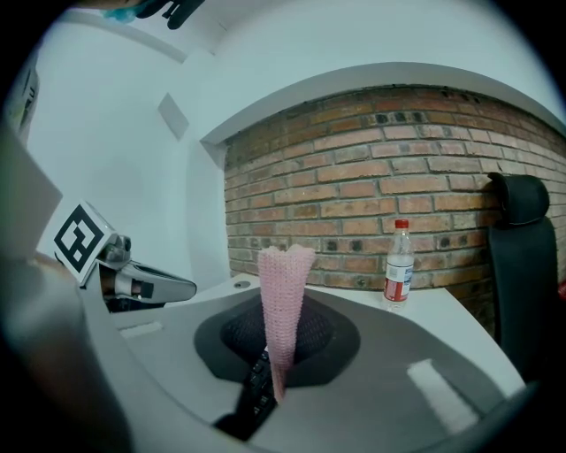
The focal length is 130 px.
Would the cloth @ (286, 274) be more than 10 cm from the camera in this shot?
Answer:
No
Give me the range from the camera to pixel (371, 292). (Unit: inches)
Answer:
13.6 in
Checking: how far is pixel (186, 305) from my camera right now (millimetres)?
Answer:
318 mm
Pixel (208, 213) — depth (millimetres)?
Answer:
590 mm
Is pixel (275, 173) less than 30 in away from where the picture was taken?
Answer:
Yes
